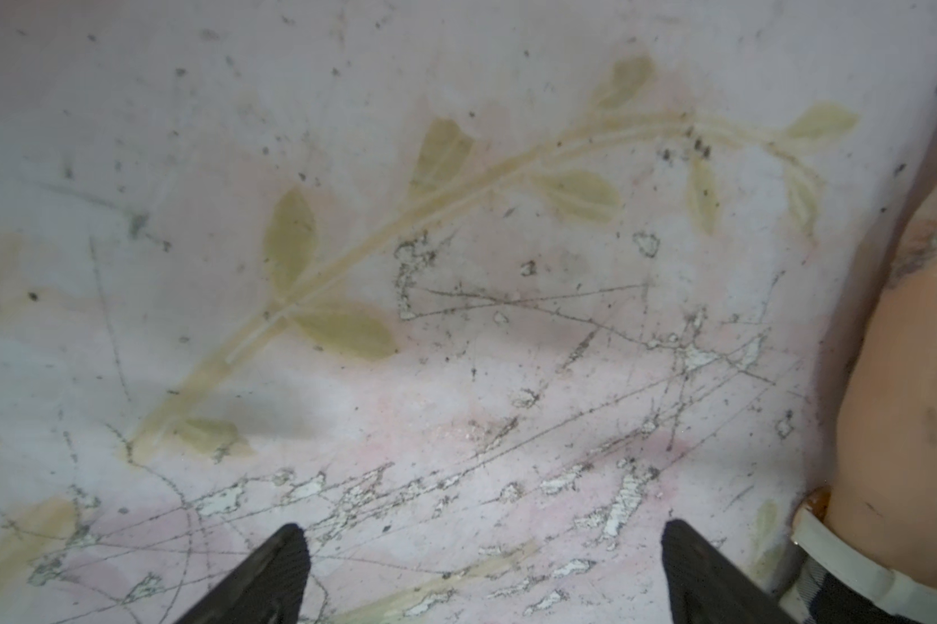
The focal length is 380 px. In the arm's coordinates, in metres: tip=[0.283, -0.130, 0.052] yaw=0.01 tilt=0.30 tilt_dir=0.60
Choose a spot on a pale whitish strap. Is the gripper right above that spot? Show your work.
Pale whitish strap: pixel (847, 558)
Spot straight below the gripper: (456, 453)
Gap right in the picture ≈ 0.165 m
Gap up in the picture ≈ -0.062 m
Picture right, in the arm's axes = (cos(yaw), sin(yaw)) = (cos(0.01), sin(0.01)) = (1.000, 0.010)
Picture up, in the arm's axes = (-sin(yaw), cos(yaw)) = (-0.010, 1.000)
Move = gap right × picture right + gap up × picture up = 0.165 × (1.000, 0.010) + (-0.062) × (-0.010, 1.000) = (0.166, -0.060) m
Target = tip + move = (0.283, -0.130) + (0.166, -0.060) = (0.449, -0.190) m
Length of the move = √(0.166² + (-0.060)²) = 0.177 m
Lined up (within 0.02 m)? 0.177 ≥ 0.02, so no
